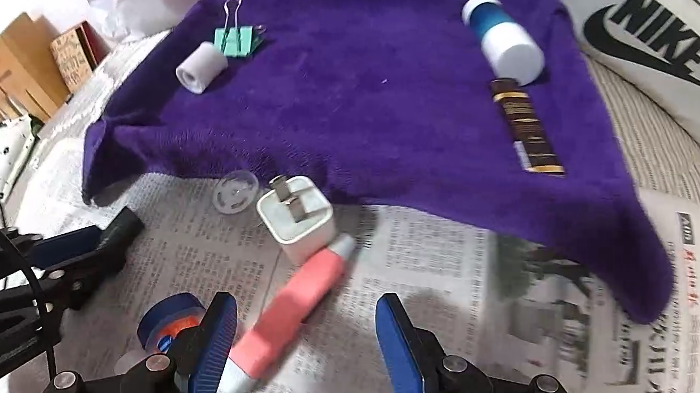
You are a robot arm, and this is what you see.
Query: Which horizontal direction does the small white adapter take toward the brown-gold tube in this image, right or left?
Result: right
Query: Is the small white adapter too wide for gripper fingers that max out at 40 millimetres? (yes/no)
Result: no
